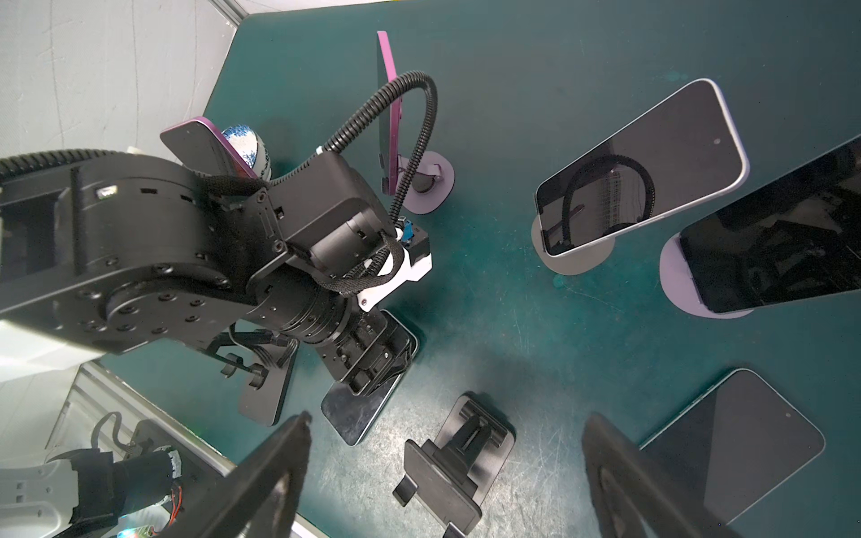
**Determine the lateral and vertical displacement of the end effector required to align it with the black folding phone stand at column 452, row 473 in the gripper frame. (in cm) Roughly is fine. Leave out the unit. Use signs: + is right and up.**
1, -14

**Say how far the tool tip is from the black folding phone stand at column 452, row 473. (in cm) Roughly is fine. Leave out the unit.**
16

